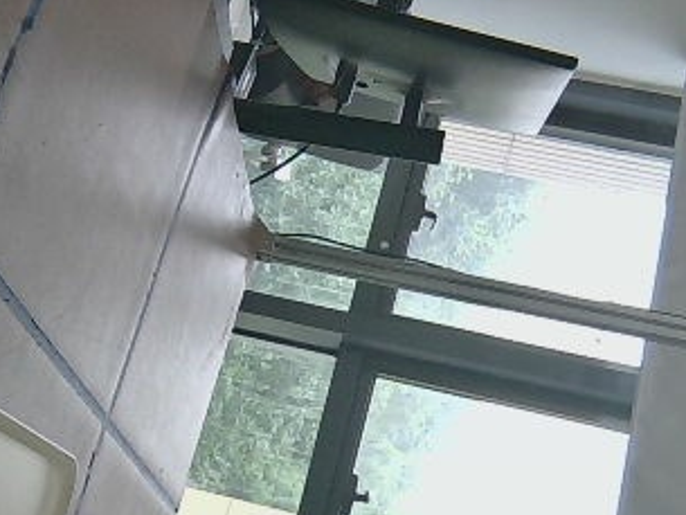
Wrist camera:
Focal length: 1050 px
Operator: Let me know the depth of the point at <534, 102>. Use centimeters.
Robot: 114.4 centimeters
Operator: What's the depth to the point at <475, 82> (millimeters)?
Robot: 1128 millimeters
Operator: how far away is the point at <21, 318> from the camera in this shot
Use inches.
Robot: 28.0 inches
